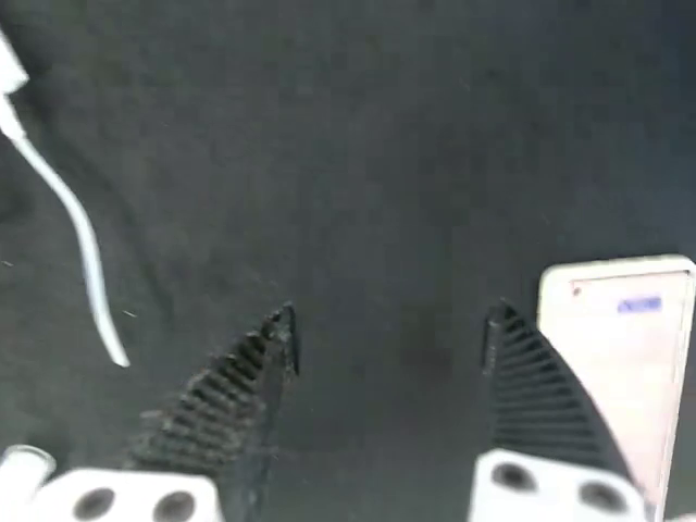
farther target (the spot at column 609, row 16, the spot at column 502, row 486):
spot at column 609, row 16
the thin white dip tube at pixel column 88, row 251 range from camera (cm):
18.8
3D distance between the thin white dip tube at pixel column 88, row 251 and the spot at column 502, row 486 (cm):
16.9
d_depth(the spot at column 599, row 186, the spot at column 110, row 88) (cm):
3.2
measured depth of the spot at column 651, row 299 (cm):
22.3
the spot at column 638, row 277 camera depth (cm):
21.9
